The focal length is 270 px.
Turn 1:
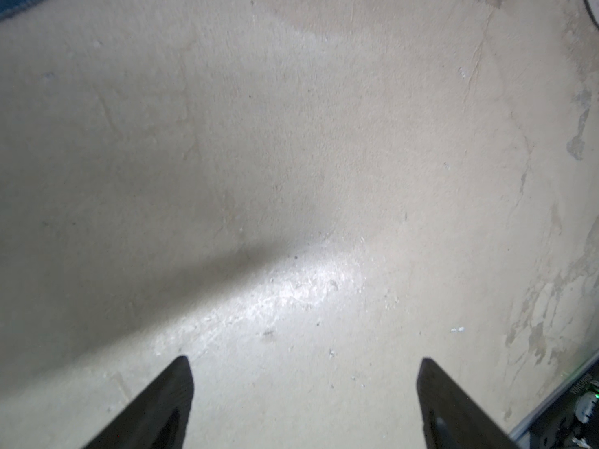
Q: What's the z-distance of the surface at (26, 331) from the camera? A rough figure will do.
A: 101 mm.
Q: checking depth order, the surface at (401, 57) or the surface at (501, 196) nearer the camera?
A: The surface at (401, 57).
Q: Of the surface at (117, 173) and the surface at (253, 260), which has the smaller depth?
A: The surface at (117, 173).
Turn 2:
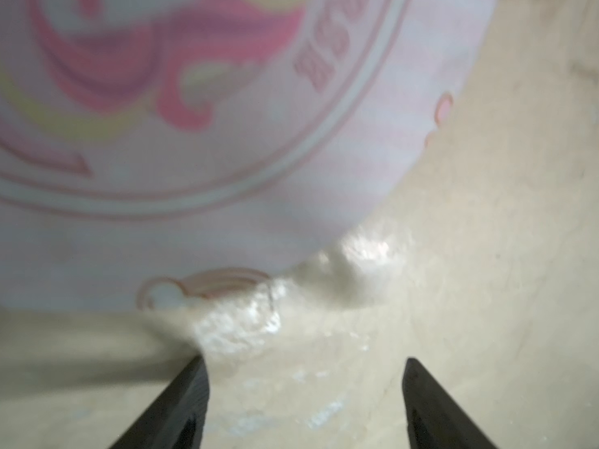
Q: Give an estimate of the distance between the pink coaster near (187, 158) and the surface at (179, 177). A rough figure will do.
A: 5 mm.
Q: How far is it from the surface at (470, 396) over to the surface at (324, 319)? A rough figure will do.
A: 123 mm.
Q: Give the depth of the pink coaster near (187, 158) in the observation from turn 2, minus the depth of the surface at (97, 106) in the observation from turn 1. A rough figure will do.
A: -35 mm.
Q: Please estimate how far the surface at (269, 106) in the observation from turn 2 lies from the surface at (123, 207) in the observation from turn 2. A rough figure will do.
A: 39 mm.
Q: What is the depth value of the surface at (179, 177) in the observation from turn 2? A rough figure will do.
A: 64 mm.
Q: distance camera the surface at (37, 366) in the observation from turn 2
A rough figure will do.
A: 77 mm.
